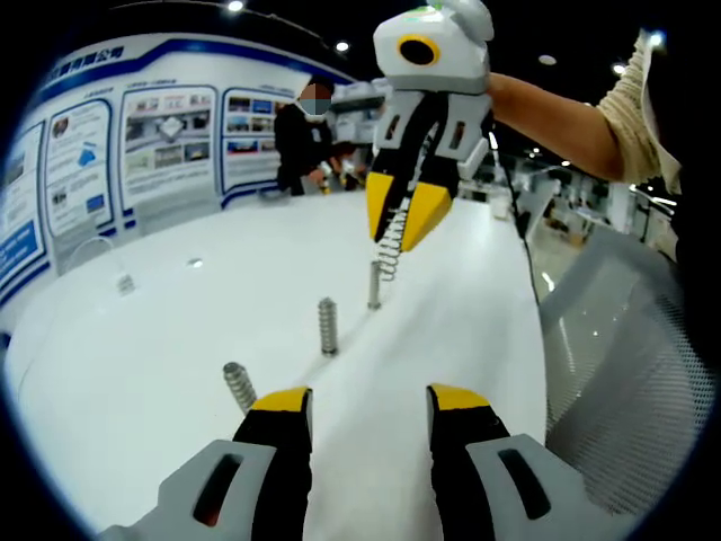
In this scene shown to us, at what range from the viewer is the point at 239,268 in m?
0.385

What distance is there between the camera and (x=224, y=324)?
0.245 metres

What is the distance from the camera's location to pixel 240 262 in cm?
41.1

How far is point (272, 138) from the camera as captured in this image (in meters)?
2.146

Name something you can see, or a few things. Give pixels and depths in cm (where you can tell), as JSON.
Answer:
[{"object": "bare pin", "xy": [372, 285], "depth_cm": 27.7}, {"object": "spring", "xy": [391, 251]}]

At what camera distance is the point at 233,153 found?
1837 millimetres

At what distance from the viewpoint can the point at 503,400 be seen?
0.520 feet

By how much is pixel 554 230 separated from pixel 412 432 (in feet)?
16.149

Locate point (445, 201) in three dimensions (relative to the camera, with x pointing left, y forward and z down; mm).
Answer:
(-52, 140, -47)

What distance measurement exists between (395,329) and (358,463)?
0.152 meters

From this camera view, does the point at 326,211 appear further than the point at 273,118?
No

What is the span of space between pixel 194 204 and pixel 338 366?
1076 mm

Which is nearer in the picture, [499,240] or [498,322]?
[498,322]

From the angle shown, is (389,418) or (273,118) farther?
(273,118)

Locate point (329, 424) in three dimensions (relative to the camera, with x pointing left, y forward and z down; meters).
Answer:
(0.025, 0.148, 0.107)

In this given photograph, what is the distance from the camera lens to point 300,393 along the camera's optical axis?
0.321 ft

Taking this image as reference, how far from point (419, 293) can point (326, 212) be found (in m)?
0.630

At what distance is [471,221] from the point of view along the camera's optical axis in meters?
0.825
